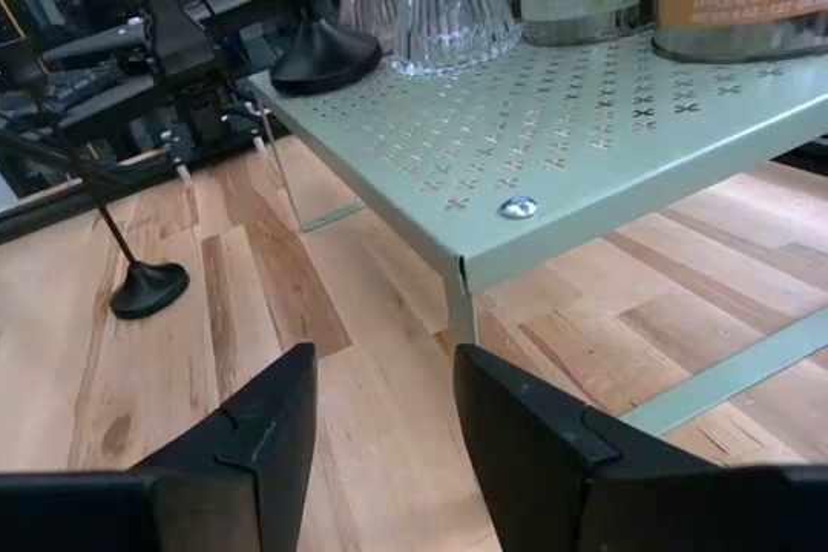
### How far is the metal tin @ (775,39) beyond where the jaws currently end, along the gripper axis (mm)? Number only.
80

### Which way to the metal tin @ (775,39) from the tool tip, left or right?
right

